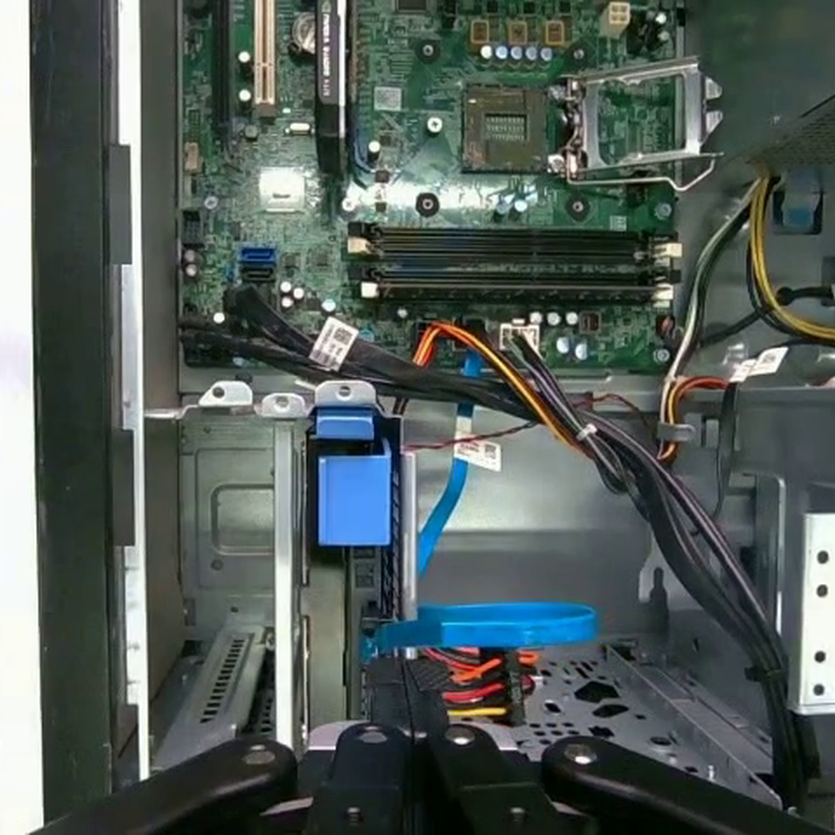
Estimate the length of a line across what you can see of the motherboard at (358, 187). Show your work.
Actual size: about 24.1 cm
Edge pixels: (181, 187), (670, 187)
Size in the image = 670 - 181 = 489 px
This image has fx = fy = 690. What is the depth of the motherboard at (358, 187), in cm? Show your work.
Depth = focal length * actual size / size in the image = 690 * 24.1 / 489 = 34.0 cm
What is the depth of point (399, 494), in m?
0.213
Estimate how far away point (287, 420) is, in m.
0.200
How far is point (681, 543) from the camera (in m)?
0.248
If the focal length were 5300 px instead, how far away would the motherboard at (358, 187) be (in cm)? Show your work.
Depth = focal length * actual size / size in the image = 5300 * 24.1 / 489 = 261.2 cm
